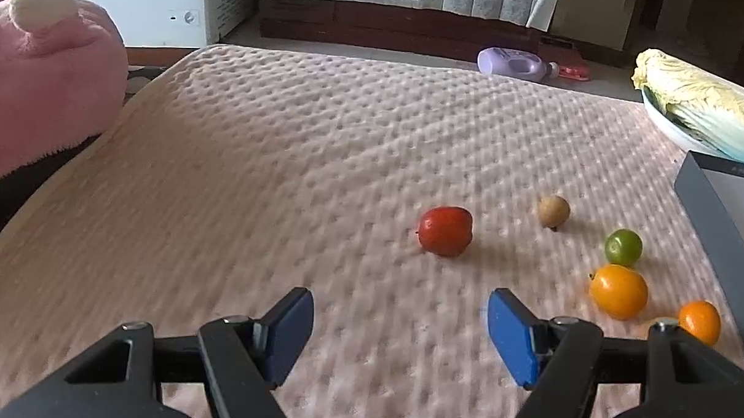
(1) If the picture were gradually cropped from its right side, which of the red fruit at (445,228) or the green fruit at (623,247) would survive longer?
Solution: the red fruit
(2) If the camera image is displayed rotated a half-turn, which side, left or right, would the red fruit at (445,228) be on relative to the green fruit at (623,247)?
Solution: right
